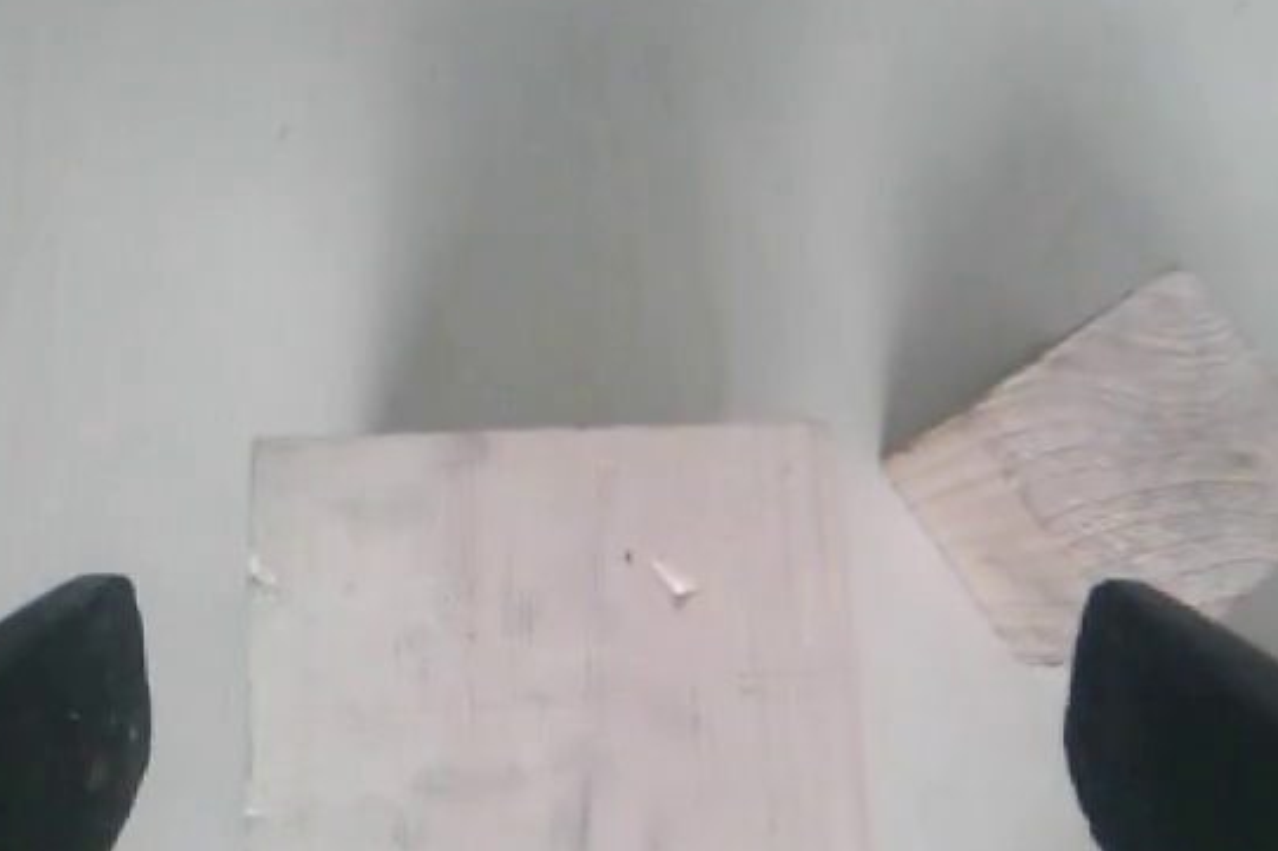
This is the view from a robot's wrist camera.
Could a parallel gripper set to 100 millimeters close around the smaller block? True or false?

true

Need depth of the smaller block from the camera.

about 192 millimeters

